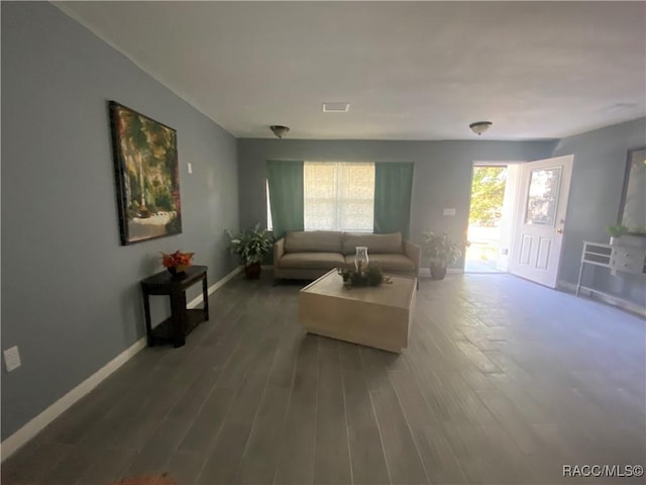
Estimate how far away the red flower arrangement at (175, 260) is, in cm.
240.6
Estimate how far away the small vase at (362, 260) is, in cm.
279.1
